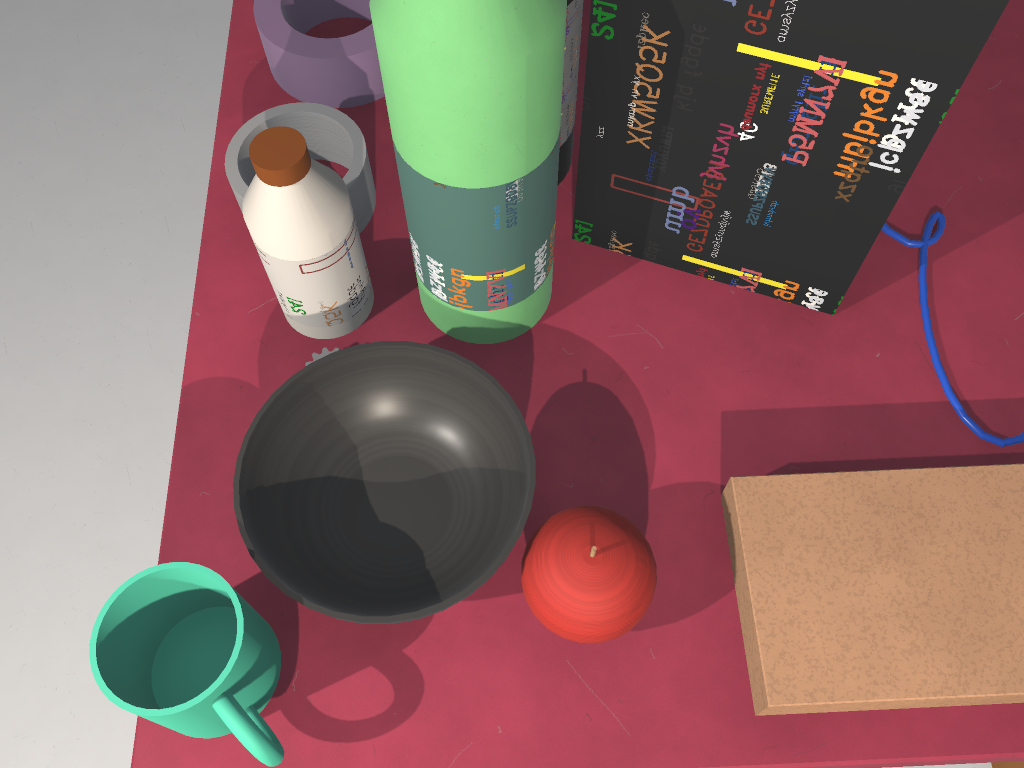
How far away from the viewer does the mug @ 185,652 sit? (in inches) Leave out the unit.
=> 20.2
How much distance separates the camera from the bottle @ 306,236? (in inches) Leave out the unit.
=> 20.3
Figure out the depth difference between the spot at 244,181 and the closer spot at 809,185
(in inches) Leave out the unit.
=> 4.3
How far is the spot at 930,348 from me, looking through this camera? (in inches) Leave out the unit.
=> 23.5
